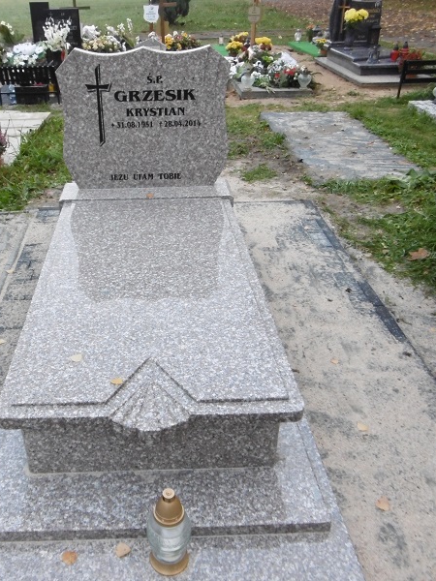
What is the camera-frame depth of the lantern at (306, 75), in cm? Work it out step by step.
Edges: (304, 65), (304, 88)
Physical size across the view ≈ 26.3 cm
Size in pixels = 88 − 65 = 23 px
Focal length ≈ 540 px
Distance = focal length × physical size / size in pixels = 540 × 26.3 / 23 = 617.5 cm
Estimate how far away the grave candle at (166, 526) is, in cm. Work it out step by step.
Edges: (168, 487), (168, 575)
Physical size across the view ≈ 21.0 cm
Size in pixels = 575 − 487 = 88 px
Distance = focal length × physical size / size in pixels = 540 × 21.0 / 88 = 128.9 cm
